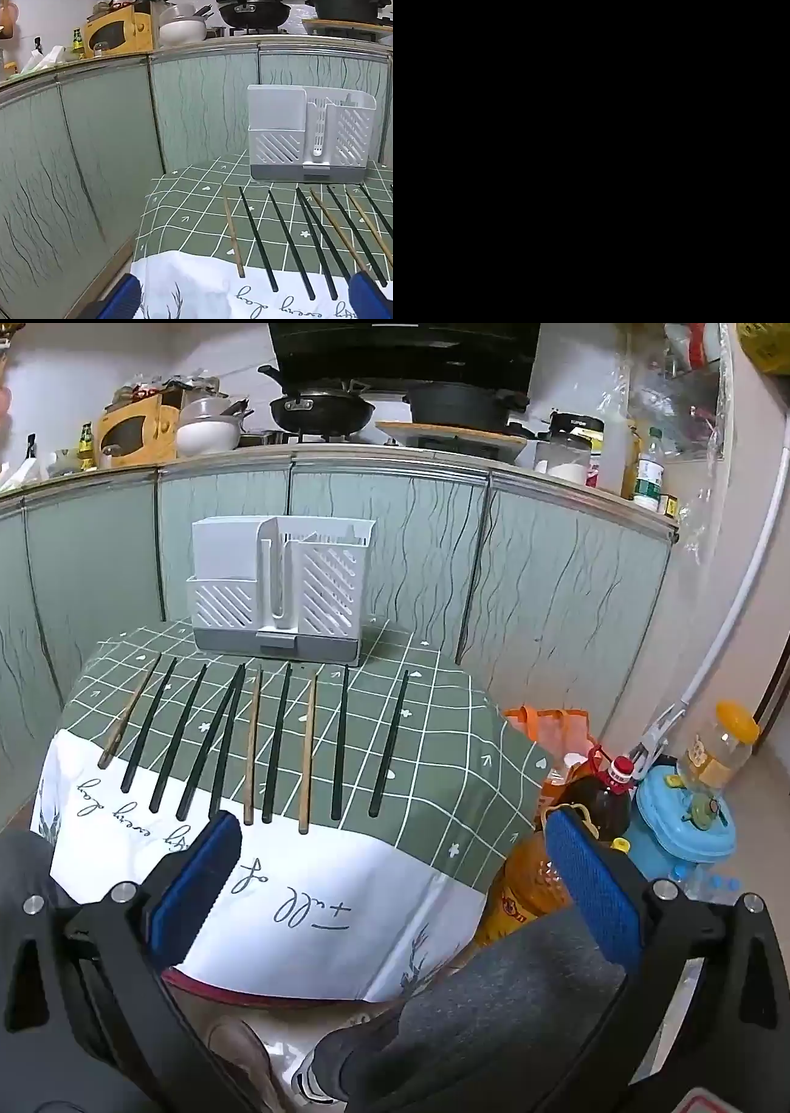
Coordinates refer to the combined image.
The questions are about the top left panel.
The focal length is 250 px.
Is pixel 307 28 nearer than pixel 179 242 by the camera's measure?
No

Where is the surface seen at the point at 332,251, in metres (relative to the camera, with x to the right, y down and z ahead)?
(0.180, 0.119, 0.285)

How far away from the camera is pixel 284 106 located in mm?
434

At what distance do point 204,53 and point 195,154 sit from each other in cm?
41.7

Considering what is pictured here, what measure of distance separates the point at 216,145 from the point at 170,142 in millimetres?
216

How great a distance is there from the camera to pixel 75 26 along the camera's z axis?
118.0 cm

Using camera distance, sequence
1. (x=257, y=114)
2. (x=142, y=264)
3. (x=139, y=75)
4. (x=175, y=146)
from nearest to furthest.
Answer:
(x=142, y=264), (x=257, y=114), (x=139, y=75), (x=175, y=146)

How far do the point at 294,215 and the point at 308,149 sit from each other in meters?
0.14

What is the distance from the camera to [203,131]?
100.5cm

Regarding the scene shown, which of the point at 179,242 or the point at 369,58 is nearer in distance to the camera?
the point at 179,242

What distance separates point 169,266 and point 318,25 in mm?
1011

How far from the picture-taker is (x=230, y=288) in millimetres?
256

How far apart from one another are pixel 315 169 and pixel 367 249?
0.19m

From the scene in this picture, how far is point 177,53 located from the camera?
0.93m

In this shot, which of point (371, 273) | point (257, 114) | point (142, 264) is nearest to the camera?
point (371, 273)

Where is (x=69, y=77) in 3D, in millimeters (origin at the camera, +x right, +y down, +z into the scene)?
(-387, -260, 664)

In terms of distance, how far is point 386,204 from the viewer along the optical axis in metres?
0.36

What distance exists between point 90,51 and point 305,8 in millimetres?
1186

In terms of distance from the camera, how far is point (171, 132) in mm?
1074

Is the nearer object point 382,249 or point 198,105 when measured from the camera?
point 382,249

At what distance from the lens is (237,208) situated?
1.355 ft

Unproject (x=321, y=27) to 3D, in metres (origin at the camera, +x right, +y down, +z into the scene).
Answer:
(0.487, -0.596, 0.880)

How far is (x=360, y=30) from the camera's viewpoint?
0.79 metres
